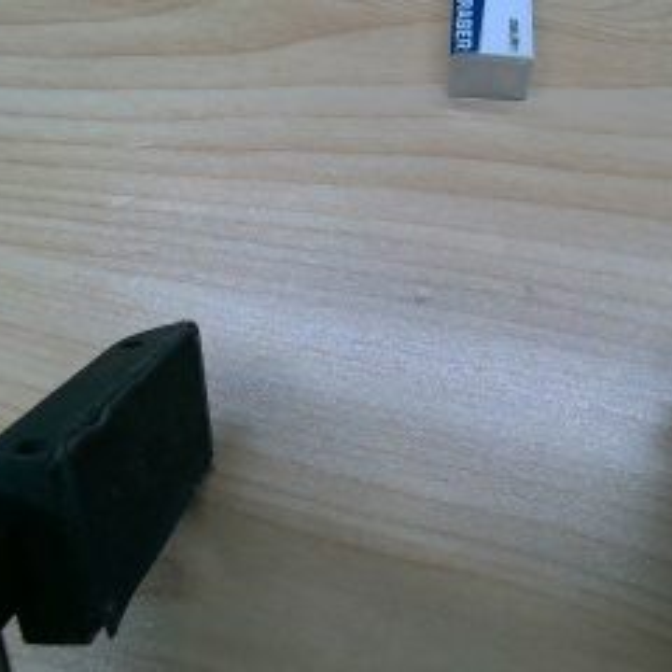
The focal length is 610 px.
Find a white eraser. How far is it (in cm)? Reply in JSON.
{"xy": [491, 63], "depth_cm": 12.7}
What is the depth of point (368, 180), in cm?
12.5
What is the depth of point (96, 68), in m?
0.140
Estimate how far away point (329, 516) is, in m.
0.095
